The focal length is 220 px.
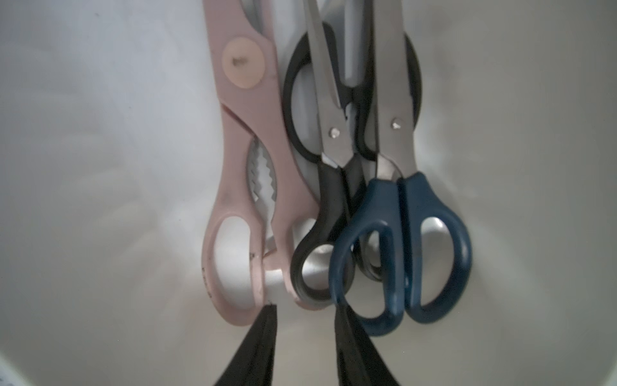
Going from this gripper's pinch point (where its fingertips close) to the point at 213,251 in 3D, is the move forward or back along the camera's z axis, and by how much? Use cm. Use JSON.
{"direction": "forward", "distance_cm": 2.7}

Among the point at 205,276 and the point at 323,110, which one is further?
the point at 205,276

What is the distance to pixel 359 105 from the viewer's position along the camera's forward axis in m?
0.10

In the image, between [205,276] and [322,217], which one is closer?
[322,217]

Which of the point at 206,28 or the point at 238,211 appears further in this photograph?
the point at 238,211

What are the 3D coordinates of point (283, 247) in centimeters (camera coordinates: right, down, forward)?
(-1.1, 2.6, 11.1)

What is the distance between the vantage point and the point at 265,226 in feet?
0.39

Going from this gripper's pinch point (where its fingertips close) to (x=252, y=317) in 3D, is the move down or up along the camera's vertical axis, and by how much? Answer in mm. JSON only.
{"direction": "down", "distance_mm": 21}

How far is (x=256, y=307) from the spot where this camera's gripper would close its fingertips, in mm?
49

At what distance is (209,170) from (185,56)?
0.05m

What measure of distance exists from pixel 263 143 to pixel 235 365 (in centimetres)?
7.7

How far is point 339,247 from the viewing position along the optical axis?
9.2 centimetres

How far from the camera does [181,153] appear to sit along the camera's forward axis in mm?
106

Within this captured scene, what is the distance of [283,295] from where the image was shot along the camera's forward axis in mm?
132

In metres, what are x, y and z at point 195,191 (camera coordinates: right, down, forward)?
(-0.057, -0.001, 0.113)

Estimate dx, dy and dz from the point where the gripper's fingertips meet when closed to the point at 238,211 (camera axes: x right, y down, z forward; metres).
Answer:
(-0.035, -0.042, 0.016)

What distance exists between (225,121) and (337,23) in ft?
0.20

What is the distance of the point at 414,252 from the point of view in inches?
3.70

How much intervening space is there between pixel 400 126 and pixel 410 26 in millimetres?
40

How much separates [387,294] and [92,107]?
15.8 cm

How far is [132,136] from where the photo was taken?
0.10 meters

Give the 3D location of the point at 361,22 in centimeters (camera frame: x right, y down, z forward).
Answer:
(2.4, -6.6, 9.1)

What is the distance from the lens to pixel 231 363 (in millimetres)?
63

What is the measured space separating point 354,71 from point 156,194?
0.11 metres

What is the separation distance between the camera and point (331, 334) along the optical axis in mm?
142
